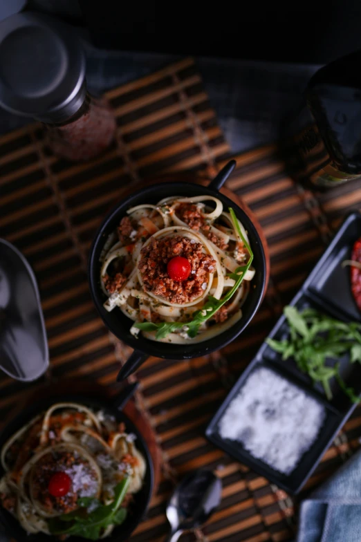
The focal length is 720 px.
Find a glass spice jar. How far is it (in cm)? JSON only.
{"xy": [83, 131], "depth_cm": 56.9}
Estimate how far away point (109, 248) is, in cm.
53.7
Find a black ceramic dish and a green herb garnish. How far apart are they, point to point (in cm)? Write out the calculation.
Black ceramic dish: pixel (126, 322), depth ~ 53.6 cm
Green herb garnish: pixel (210, 300), depth ~ 50.3 cm
Gap across the image ~ 6.4 cm
Depth gap = 53.6 - 50.3 = 3.3 cm
Distance = sqrt(gap across the image**2 + depth gap**2) = sqrt(6.4**2 + 3.3**2) = 7.2 cm
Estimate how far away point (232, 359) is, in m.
0.612
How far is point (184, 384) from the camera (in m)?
0.613
